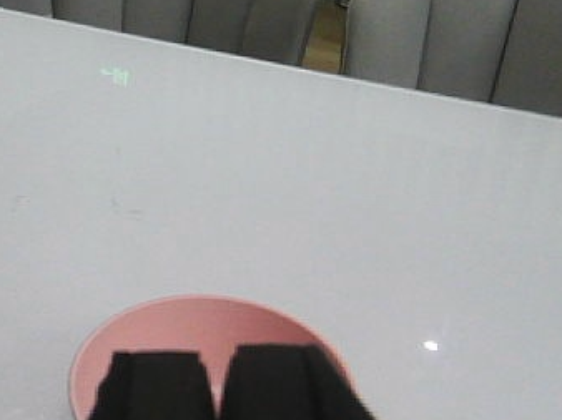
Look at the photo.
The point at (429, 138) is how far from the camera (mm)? 825 mm.
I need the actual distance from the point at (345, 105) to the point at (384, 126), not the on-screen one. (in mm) 58 mm.
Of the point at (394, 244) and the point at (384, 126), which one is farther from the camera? The point at (384, 126).
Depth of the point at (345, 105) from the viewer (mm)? 873 mm.
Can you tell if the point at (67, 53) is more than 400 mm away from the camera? Yes.
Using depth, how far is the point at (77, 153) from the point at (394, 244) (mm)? 281 mm.
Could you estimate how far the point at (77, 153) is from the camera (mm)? 699 mm.
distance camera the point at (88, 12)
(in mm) 1389 mm.
